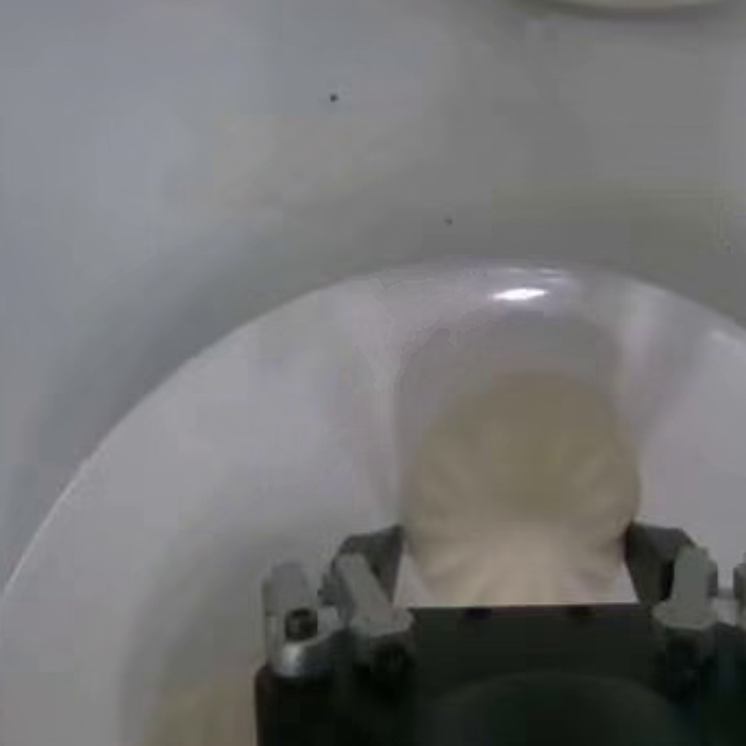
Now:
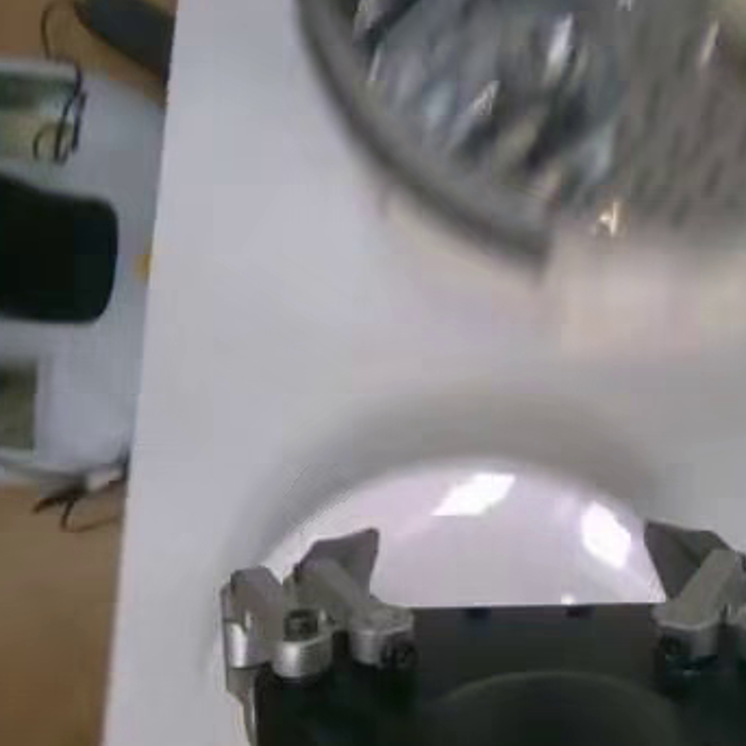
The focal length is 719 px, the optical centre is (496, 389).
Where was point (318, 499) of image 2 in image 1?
[199, 345]
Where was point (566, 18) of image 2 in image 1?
out of view
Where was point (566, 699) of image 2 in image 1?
on the gripper
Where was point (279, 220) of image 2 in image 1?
out of view
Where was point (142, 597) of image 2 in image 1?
out of view
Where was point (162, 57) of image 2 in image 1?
out of view
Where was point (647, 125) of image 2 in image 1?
out of view
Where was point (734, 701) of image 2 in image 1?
on the gripper
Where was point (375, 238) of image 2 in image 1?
out of view
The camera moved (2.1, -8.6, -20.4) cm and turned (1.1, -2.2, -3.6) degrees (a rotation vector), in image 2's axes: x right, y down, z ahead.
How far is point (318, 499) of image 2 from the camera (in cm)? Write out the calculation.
Match in image 1: (199, 345)
Lens distortion: small
Without the rotation = (199, 345) rotated by (-1.1, 2.2, 3.6) degrees = (234, 342)
Parallax in y = 342 - 499 = -157 px
Pixels from centre = 342 - 389 = -47 px
Depth = (focal length * move down - pixels from centre * move ahead) / parallax = (719 * (-8.6) - (-47) * (-20.4)) / (-157) = (-6183.4 - 958.8) / (-157) = -7142.2 / (-157) = 45.5 cm
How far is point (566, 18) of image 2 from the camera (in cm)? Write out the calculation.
Match in image 1: out of view, so can't triangulate
Depth ≈ 33.4 cm
